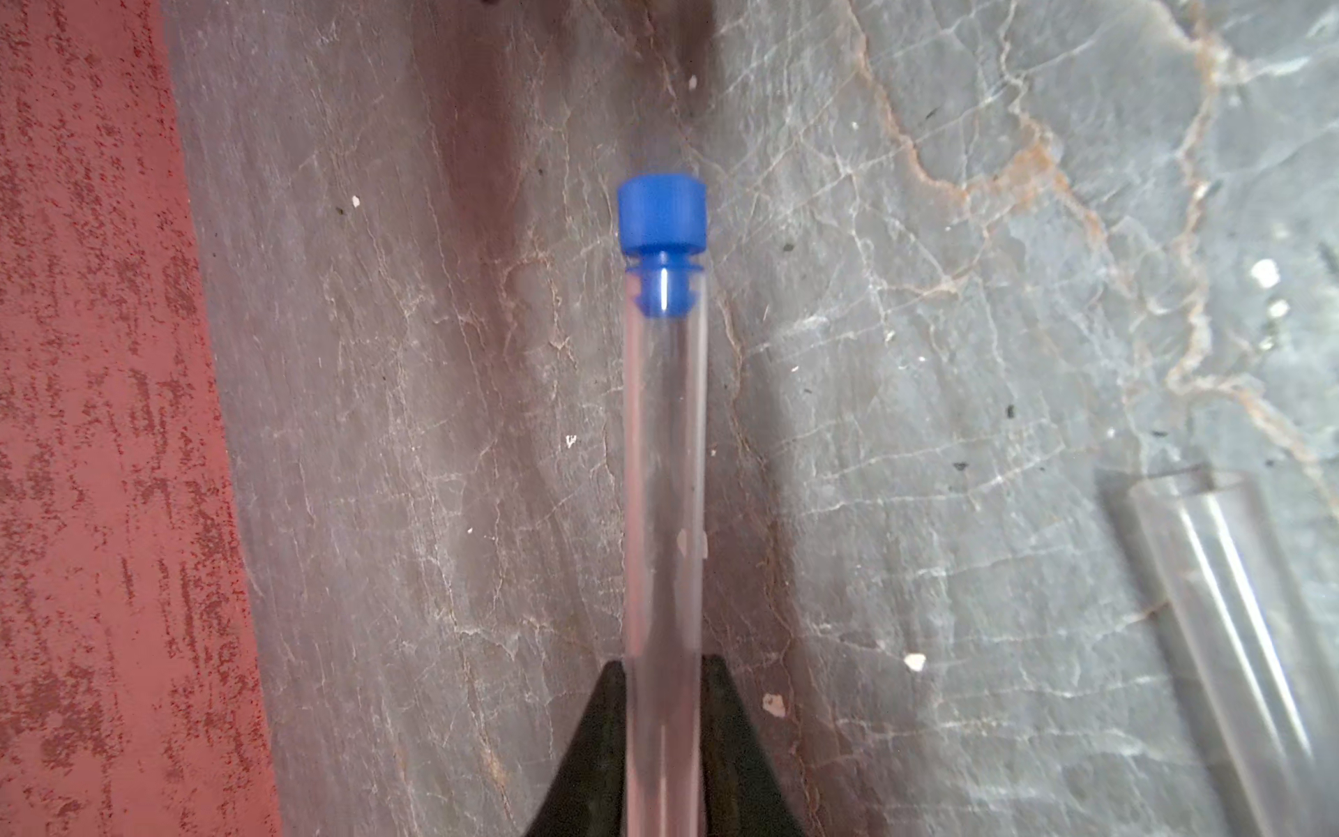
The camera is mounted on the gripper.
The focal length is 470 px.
<question>What does the blue stopper near (x=662, y=201) measure across? Report lengths in inches. Leave out the unit.</question>
<answer>0.6</answer>
<question>distance from camera to the blue stopper near (x=662, y=201)? Report lengths in inches. Leave out the unit.</question>
<answer>2.9</answer>
